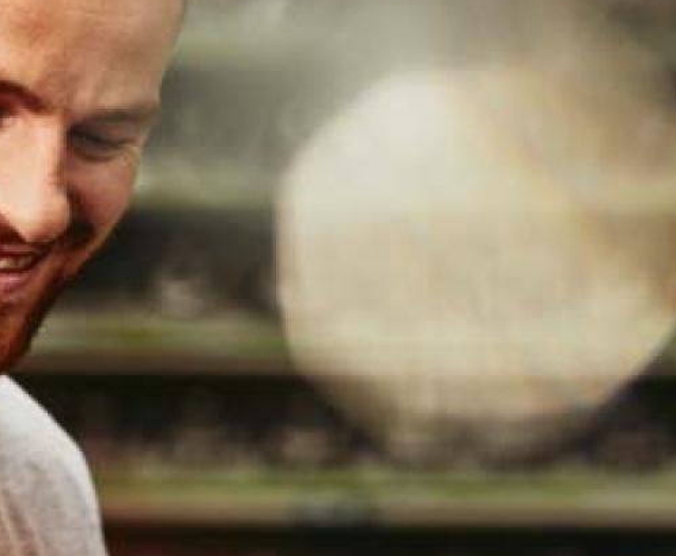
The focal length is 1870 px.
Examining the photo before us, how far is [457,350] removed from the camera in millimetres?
3869

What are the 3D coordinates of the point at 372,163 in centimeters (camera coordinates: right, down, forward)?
(7, -24, 393)

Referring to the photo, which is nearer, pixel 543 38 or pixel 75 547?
pixel 75 547

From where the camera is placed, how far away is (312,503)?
380 cm

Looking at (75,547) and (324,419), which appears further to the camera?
(324,419)

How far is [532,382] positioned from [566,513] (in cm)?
27

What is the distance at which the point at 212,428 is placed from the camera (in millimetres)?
3893

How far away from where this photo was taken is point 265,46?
12.7 feet

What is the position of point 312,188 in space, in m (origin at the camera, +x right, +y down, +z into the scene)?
(-0.05, -0.19, 3.91)

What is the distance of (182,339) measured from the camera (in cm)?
383

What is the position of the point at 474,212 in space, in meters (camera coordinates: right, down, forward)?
(0.28, -0.13, 3.88)

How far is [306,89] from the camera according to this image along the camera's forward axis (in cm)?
396

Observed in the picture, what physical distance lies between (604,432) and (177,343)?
90 cm

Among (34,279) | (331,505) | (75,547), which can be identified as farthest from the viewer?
(331,505)

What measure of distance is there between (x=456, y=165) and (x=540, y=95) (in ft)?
0.77

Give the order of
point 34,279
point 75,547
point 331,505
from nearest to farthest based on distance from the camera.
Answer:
point 34,279, point 75,547, point 331,505

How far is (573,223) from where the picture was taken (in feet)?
12.8

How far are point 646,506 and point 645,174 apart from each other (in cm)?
68

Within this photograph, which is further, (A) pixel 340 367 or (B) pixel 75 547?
(A) pixel 340 367

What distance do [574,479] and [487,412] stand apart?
0.22 meters

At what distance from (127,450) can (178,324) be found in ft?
0.94

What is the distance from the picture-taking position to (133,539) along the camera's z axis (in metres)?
4.04

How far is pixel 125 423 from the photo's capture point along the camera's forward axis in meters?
3.95
